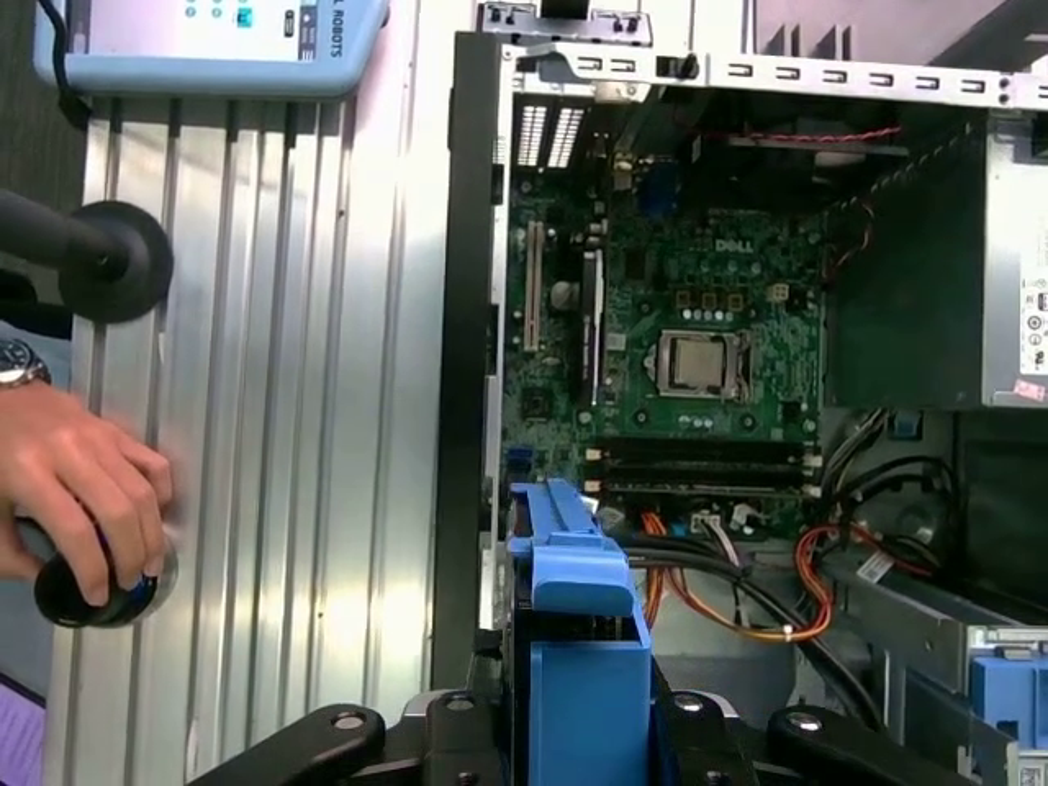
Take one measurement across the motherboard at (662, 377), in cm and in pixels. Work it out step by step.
True size ≈ 20.9 cm
Edges: (658, 509), (669, 199)
Apparent size = √((669 - 658)² + (509 - 199)²) = 310 px
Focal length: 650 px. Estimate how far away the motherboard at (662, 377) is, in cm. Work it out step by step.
Depth = focal length · true size / apparent size = 650 · 20.9 / 310 = 43.8 cm
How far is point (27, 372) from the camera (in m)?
0.417
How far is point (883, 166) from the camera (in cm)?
33.7
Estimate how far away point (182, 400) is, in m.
0.444
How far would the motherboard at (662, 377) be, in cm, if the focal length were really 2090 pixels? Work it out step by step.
Depth = focal length · true size / apparent size = 2090 · 20.9 / 310 = 140.9 cm
